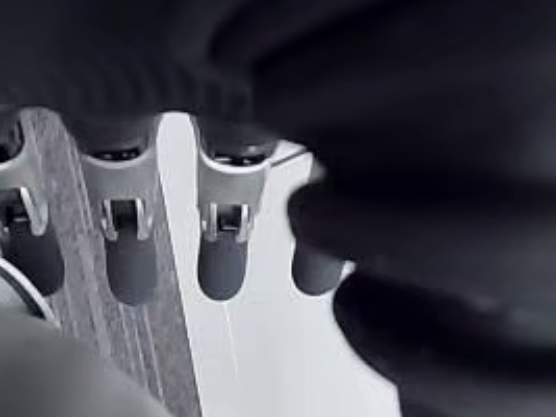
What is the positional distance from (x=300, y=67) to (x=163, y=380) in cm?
64.2

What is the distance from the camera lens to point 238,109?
75mm

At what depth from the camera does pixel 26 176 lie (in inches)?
6.26

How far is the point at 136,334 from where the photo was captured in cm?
64.4

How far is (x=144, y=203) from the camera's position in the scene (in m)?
0.189

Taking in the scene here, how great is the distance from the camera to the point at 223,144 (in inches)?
5.87

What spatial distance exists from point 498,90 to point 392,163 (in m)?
0.012

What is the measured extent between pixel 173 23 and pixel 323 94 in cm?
1.8

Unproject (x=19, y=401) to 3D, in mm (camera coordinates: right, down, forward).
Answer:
(-34, 25, 77)

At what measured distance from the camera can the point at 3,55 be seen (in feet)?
0.252

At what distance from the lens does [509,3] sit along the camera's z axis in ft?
0.155

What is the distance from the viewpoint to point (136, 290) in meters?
0.218

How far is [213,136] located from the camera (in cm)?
14.9

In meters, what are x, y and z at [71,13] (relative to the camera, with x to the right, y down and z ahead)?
(-0.021, -0.019, 0.069)

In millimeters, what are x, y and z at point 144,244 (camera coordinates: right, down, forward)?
(-43, 12, 201)

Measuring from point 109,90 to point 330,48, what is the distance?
1.42 inches

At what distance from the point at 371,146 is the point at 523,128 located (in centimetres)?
1.4

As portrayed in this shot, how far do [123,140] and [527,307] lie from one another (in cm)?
11.4
